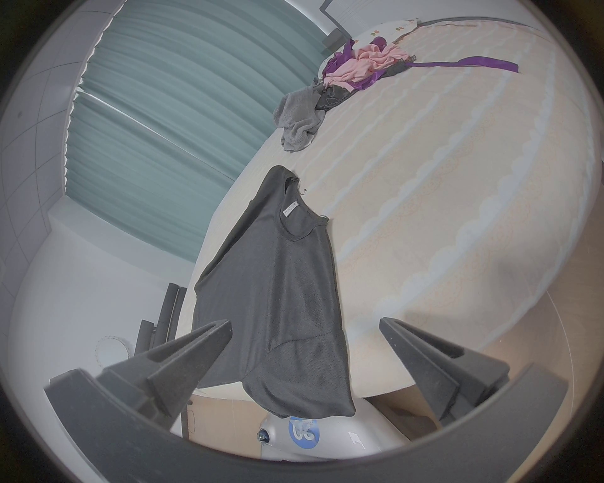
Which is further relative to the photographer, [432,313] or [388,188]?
[388,188]

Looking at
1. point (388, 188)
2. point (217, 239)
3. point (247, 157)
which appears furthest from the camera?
point (247, 157)

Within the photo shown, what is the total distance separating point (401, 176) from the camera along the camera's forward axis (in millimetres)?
155

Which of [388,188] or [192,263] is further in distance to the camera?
[192,263]

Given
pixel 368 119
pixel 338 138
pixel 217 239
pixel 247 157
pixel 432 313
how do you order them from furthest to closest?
1. pixel 247 157
2. pixel 217 239
3. pixel 338 138
4. pixel 368 119
5. pixel 432 313

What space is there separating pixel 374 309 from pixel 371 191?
0.131 meters

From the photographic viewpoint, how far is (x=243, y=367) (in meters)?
0.198

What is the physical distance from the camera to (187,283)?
2.161 metres

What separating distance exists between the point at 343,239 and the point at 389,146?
14.3 centimetres

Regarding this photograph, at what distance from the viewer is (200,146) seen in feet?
4.311

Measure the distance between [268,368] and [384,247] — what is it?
0.625 ft

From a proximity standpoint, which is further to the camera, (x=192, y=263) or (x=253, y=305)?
(x=192, y=263)

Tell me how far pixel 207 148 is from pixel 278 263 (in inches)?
67.49

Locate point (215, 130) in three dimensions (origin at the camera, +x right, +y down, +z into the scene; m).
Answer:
(-0.819, -1.054, 1.241)

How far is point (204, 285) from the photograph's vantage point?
0.540 meters

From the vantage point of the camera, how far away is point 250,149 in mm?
1451

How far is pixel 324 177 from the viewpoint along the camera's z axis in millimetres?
271

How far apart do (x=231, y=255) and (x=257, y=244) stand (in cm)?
15.1

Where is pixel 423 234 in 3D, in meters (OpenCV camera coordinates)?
(0.102, -0.006, 0.118)

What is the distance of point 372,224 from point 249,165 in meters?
1.194

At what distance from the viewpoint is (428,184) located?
128mm

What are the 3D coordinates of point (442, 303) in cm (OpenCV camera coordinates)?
(10.0, 4.4, 8.9)

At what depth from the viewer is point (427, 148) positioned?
139mm
